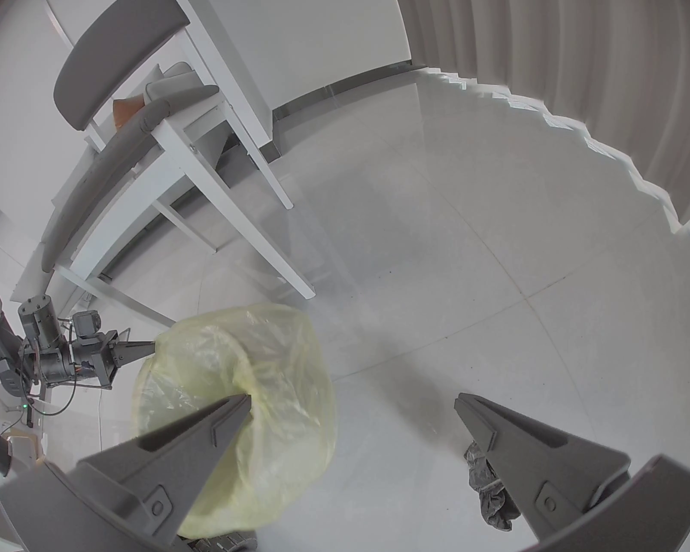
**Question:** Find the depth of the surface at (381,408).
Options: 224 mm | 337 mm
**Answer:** 337 mm

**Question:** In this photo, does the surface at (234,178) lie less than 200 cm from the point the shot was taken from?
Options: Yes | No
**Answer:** Yes

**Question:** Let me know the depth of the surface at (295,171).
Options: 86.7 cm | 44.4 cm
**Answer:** 86.7 cm

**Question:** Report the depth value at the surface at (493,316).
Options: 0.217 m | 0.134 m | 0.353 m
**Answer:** 0.353 m

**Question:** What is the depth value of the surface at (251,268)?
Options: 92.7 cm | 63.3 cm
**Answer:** 63.3 cm

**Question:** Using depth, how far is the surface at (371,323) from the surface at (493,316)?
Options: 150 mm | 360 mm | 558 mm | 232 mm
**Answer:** 232 mm

